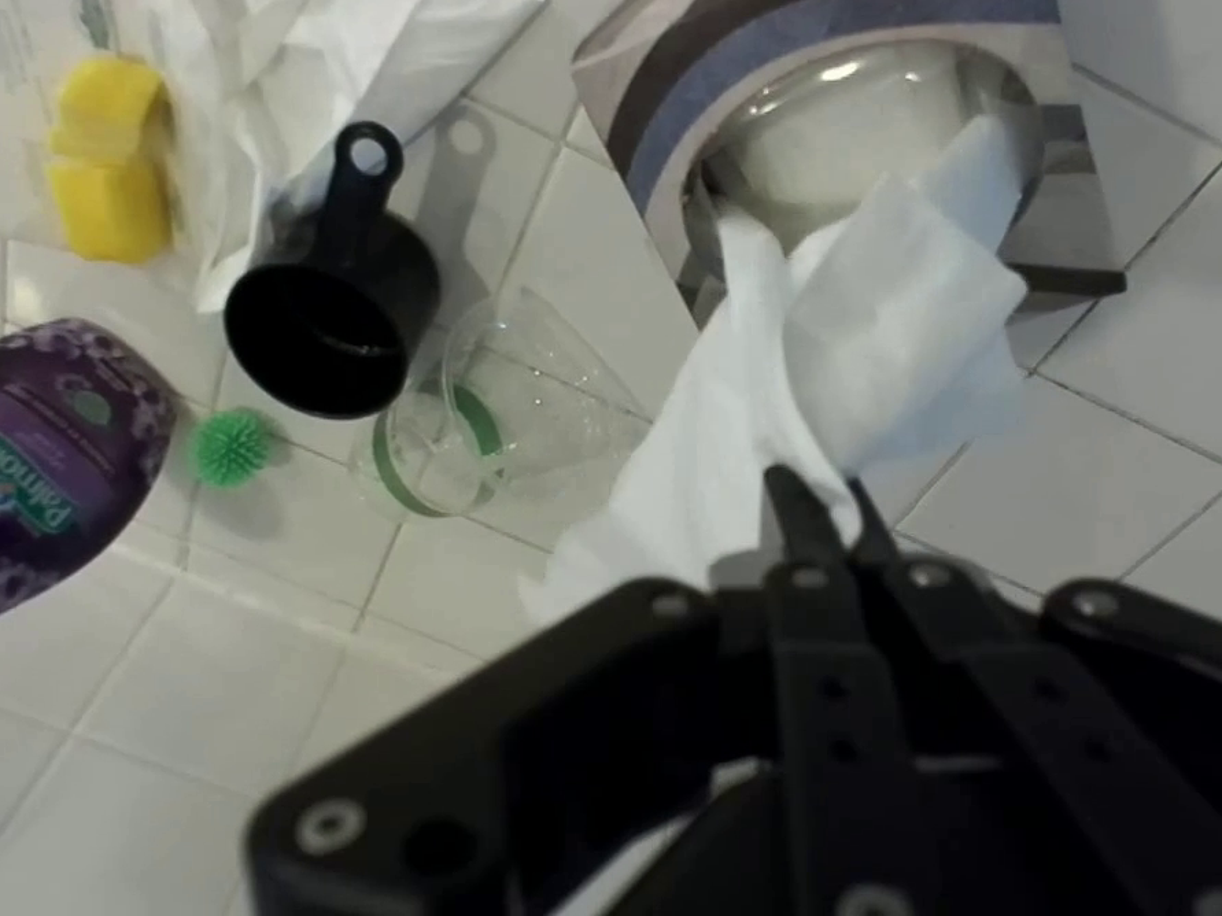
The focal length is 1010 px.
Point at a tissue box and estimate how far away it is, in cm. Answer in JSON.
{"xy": [798, 54], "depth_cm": 23.9}
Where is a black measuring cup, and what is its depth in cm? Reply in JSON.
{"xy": [340, 376], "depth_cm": 45.3}
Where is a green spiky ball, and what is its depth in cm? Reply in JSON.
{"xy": [231, 440], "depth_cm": 50.5}
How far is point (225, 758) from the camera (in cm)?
55.7
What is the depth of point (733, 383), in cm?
17.9
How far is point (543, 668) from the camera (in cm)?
10.8
